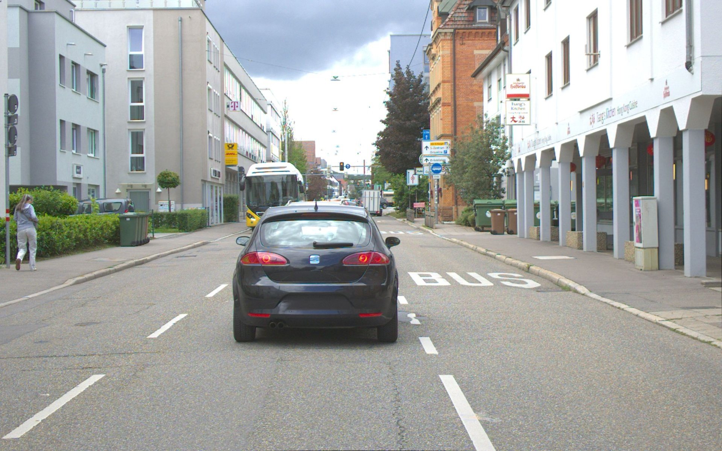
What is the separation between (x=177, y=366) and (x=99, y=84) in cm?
5032

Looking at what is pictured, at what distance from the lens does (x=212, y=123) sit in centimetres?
6968

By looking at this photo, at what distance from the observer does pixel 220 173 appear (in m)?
72.4

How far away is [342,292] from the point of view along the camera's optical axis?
12616 millimetres

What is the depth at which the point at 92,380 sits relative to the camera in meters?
11.0

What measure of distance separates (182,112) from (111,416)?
61.5m

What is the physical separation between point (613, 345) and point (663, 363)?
1.49 meters

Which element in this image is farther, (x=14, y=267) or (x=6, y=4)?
(x=6, y=4)

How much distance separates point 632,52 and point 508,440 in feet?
69.6

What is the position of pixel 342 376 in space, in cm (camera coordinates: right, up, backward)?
(-14, -131, -1095)

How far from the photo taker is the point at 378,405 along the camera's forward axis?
9489 mm

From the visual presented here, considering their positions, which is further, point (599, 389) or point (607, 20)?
point (607, 20)

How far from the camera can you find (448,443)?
8107 millimetres

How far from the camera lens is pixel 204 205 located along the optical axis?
229 ft

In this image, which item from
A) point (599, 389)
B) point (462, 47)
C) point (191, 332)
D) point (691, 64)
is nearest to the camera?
point (599, 389)

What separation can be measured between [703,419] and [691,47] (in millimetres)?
14753

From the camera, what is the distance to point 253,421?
8.83 metres

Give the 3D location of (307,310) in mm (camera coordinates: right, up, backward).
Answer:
(-506, -872, -12640)

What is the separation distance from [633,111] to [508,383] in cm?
1859

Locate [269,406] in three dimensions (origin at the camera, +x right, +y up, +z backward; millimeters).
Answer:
(-651, -1346, -9413)

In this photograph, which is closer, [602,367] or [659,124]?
[602,367]

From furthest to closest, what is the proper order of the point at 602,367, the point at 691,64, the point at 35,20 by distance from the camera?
the point at 35,20, the point at 691,64, the point at 602,367

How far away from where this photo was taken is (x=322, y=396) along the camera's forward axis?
9.84 meters
